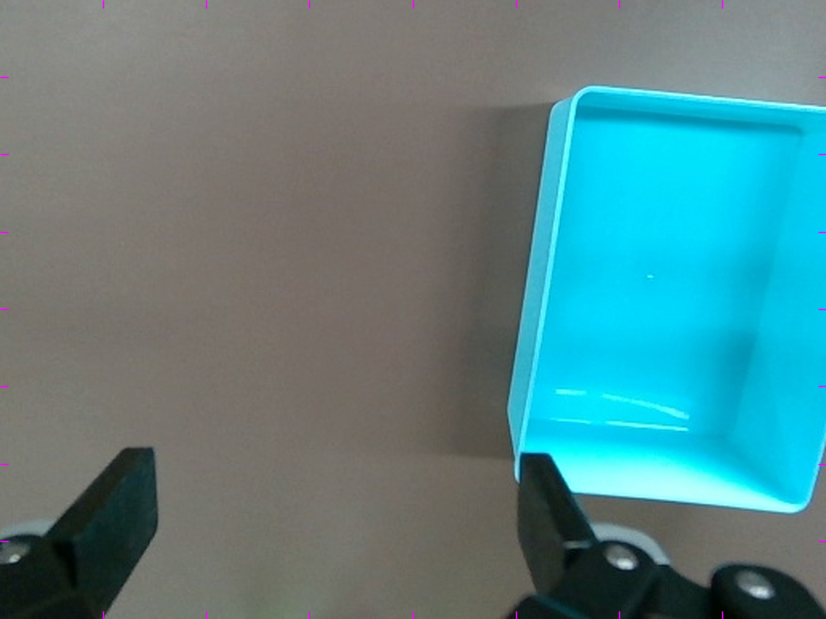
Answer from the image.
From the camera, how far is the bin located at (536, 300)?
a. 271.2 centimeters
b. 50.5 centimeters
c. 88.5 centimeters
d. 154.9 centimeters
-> b. 50.5 centimeters
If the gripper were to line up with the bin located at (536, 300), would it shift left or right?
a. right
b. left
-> a. right
